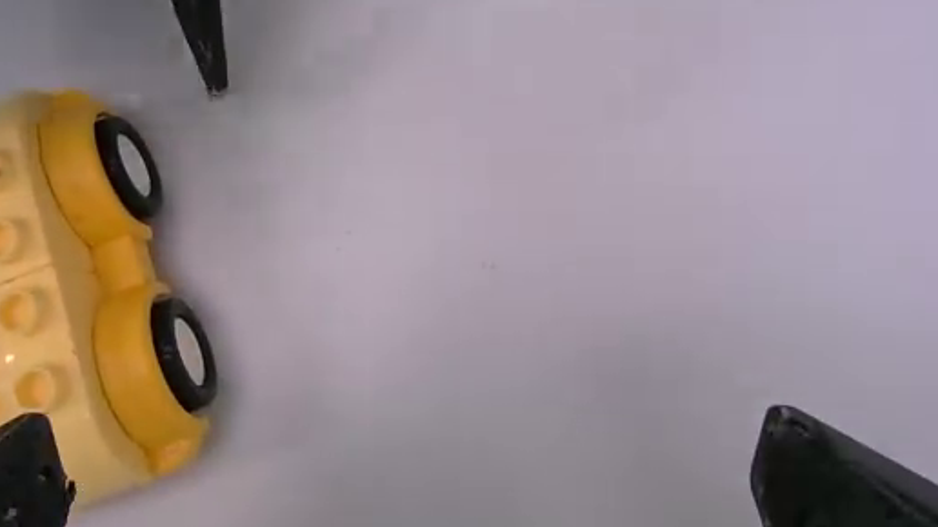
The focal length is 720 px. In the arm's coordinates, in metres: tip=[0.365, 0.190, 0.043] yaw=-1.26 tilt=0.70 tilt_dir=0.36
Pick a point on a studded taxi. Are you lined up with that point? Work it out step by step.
Studded taxi: at (29, 293)
Spot straight below the gripper: (426, 415)
Offset right in the picture ≈ -0.079 m
Offset up in the picture ≈ 0.026 m
Picture right, in the arm's axes = (cos(yaw), sin(yaw)) = (cos(-1.26), sin(-1.26)) = (0.306, -0.952)
Picture up, in the arm's axes = (-sin(yaw), cos(yaw)) = (0.952, 0.306)
Move = offset right × picture right + offset up × picture up = -0.079 × (0.306, -0.952) + 0.026 × (0.952, 0.306) = (0.001, 0.083) m
Goal = tip + move = (0.365, 0.190) + (0.001, 0.083) = (0.366, 0.273) m
Distance to move = √(0.001² + 0.083²) = 0.083 m
Lined up (within 0.02 m)? 0.083 ≥ 0.02, so no
